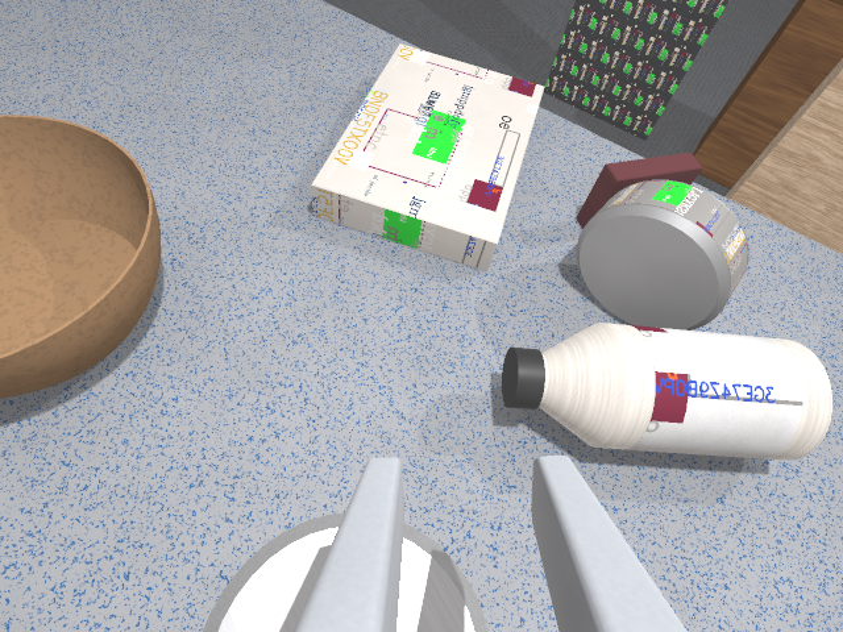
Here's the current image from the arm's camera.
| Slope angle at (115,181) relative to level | 74 deg |
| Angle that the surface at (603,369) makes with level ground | 34 deg |
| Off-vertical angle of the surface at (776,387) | 72 deg |
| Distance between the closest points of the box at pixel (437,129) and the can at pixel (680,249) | 4 centimetres |
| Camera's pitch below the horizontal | 57 deg |
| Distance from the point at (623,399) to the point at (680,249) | 9 centimetres |
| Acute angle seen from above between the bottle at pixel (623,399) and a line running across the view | 2 deg |
